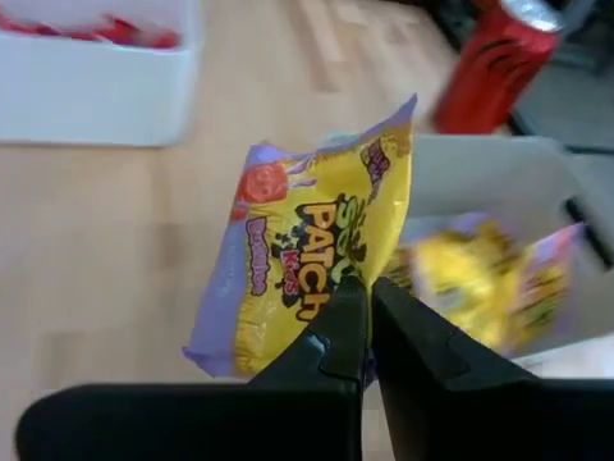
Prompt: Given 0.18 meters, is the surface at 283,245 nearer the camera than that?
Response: yes

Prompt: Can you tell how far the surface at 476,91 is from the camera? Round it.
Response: approx. 0.35 meters

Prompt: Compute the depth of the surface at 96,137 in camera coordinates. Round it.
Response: approx. 0.28 meters

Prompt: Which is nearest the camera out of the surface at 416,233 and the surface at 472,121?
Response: the surface at 416,233

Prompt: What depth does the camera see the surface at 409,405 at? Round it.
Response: approx. 0.07 meters

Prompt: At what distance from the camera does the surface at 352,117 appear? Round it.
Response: approx. 0.38 meters

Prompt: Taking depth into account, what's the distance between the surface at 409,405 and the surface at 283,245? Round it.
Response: approx. 0.07 meters

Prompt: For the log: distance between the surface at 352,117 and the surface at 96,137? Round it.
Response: approx. 0.21 meters

